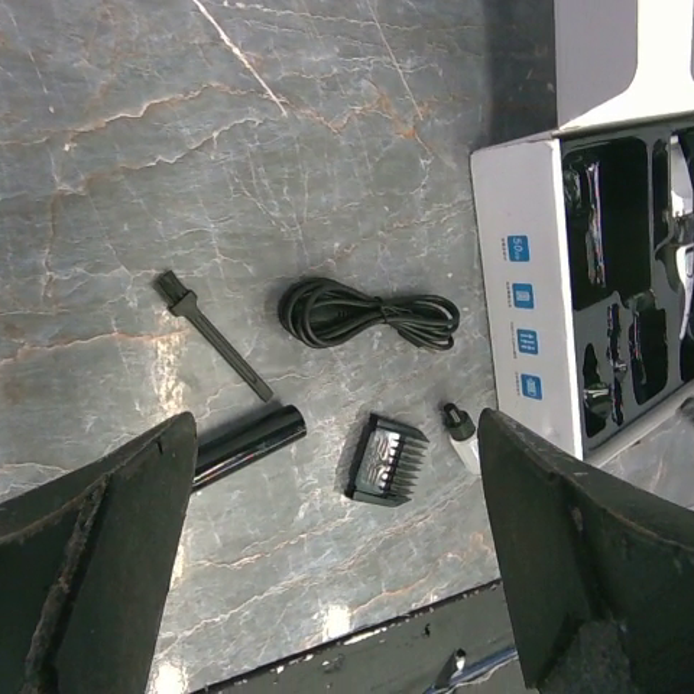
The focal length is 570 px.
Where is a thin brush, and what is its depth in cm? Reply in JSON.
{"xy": [211, 333], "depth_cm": 26.5}
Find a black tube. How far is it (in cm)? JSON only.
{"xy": [247, 441], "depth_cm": 27.1}
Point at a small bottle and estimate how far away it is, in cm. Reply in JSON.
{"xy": [457, 427], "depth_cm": 34.9}
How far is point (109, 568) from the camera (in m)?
0.092
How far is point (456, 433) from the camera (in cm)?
35.2
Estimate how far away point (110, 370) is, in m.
0.243
